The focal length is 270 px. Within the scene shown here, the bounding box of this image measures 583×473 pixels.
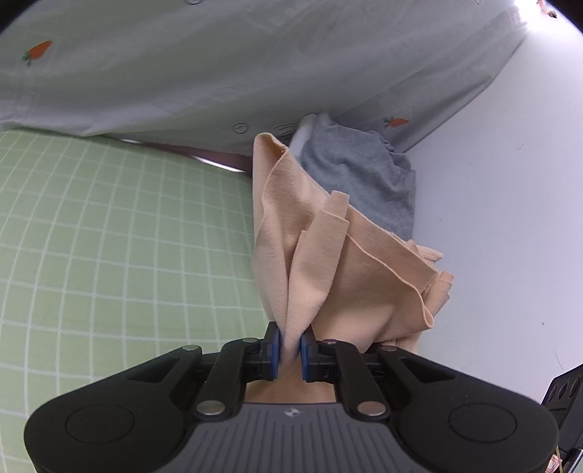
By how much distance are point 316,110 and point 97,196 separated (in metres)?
0.388

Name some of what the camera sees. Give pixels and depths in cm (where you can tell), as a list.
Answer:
- peach-coloured soft knit garment (328, 262)
- white grid (109, 237): 29.5 cm

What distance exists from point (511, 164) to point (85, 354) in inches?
26.02

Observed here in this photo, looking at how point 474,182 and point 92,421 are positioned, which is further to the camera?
point 474,182

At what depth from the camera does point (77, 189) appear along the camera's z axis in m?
0.292

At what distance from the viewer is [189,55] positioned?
0.283m

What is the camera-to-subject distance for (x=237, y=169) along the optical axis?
0.533 metres

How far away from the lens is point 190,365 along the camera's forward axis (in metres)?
0.078

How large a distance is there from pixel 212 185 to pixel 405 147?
0.407 meters

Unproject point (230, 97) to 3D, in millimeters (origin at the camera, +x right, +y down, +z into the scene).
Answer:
(-95, -265, 360)

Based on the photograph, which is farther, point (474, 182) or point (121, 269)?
point (474, 182)

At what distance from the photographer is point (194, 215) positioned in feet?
1.342

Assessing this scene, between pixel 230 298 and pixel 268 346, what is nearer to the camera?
pixel 268 346

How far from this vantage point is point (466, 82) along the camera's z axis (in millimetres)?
352

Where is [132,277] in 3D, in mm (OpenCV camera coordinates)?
(-191, 14, 289)

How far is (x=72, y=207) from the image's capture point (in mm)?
275

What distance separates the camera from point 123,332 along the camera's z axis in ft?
0.813

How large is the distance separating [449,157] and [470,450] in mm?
541
